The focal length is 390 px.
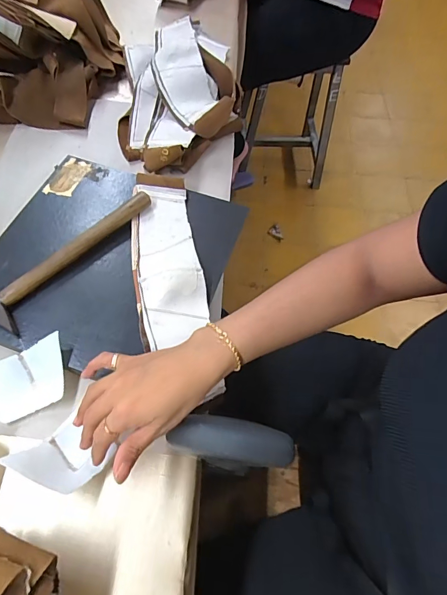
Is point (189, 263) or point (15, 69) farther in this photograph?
point (15, 69)

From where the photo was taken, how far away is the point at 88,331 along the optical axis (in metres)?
0.448

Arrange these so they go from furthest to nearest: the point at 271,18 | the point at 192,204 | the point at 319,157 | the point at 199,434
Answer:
the point at 319,157, the point at 271,18, the point at 192,204, the point at 199,434

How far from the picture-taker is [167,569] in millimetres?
367

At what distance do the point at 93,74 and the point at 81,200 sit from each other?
0.280m

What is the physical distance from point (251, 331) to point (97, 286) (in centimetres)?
21.1

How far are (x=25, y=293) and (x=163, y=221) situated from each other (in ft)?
0.665

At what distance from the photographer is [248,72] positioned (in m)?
1.107

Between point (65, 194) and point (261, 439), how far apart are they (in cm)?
42.4

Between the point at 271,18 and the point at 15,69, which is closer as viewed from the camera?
the point at 15,69

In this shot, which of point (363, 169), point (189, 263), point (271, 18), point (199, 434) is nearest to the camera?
point (199, 434)

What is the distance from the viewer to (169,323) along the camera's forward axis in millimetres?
453

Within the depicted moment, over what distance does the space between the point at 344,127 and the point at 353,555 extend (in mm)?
1649

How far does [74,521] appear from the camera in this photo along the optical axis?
38.2 cm

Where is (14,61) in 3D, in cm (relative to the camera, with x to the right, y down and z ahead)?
(-36.4, -41.1, 61.8)

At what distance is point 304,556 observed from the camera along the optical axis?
1.709ft

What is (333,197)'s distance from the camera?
158.8cm

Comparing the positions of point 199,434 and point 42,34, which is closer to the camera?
point 199,434

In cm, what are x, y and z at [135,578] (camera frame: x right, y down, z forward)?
(-8.2, 25.6, 36.3)

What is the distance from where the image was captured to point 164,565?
1.209 ft

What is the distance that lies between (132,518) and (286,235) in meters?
1.221

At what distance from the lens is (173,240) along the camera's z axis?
50.9cm

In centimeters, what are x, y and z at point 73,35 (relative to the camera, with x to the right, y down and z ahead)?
(-26.6, -46.2, 63.3)
